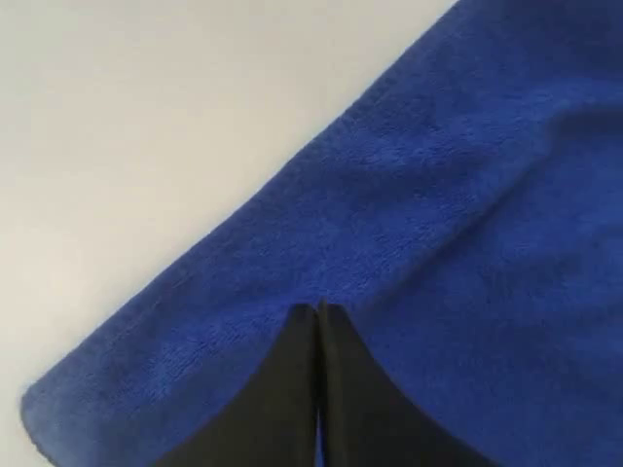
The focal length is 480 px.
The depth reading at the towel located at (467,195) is 0.184 m.
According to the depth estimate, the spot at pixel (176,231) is 0.170 m from the camera.
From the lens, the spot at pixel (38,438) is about 0.160 m away.
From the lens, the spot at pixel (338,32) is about 0.183 m away.
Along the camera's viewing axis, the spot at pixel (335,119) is 0.183 m out.
